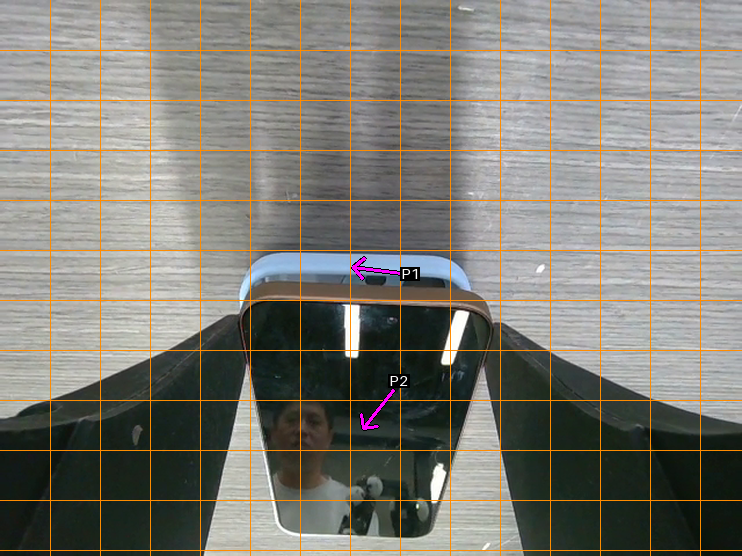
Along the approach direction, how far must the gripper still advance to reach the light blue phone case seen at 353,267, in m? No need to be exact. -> 0.02
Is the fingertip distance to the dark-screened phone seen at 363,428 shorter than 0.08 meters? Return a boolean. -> true
